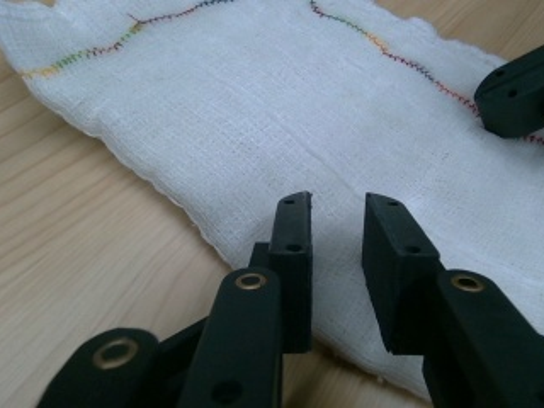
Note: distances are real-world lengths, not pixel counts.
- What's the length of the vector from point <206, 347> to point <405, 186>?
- 0.089 meters
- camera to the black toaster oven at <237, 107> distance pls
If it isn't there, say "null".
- null
